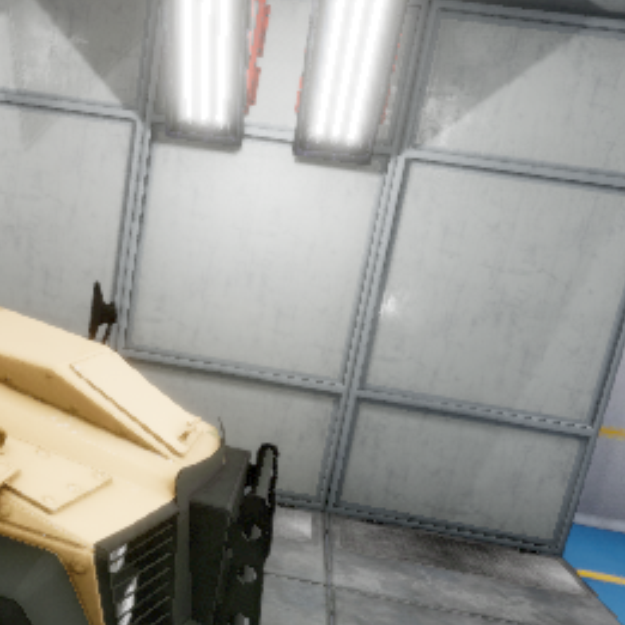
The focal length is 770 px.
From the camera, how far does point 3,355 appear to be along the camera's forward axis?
2.36 metres

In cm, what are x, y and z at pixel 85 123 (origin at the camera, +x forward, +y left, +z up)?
(642, 187, 148)

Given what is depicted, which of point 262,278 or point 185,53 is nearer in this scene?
point 185,53

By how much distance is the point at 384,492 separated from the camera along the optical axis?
21.5 feet

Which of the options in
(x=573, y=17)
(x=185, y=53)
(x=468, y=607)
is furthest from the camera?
(x=573, y=17)

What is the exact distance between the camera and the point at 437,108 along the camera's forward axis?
21.1 feet

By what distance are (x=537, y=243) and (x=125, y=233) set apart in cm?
325

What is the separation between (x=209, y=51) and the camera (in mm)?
5846

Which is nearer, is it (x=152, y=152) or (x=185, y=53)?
(x=185, y=53)

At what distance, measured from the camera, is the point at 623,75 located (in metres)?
6.44

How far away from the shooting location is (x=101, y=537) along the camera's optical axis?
1886mm

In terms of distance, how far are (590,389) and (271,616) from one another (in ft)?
11.5

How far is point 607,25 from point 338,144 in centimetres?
202

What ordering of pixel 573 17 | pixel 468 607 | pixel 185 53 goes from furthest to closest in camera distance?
pixel 573 17 > pixel 185 53 > pixel 468 607

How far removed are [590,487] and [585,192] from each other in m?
3.55

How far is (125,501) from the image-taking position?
6.90 ft

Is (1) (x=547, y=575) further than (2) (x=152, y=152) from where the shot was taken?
No

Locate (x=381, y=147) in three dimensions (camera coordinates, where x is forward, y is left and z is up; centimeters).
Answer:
(638, -48, 119)

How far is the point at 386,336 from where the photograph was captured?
6494 mm

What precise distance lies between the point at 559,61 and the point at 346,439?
10.5 feet

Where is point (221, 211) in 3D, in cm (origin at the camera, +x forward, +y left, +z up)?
(645, 77, 76)

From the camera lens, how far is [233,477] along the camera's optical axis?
2.72m

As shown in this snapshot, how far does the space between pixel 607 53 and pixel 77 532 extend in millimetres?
5788
